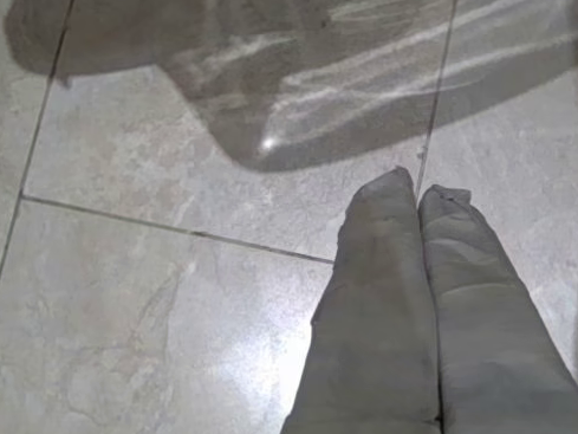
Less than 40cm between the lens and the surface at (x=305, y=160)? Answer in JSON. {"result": false}
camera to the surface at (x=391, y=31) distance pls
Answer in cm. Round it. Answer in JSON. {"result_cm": 70}
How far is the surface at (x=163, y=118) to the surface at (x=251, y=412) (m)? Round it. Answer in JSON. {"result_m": 0.27}
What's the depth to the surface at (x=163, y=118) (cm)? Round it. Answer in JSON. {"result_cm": 70}
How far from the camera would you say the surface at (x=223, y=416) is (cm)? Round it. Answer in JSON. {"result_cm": 65}
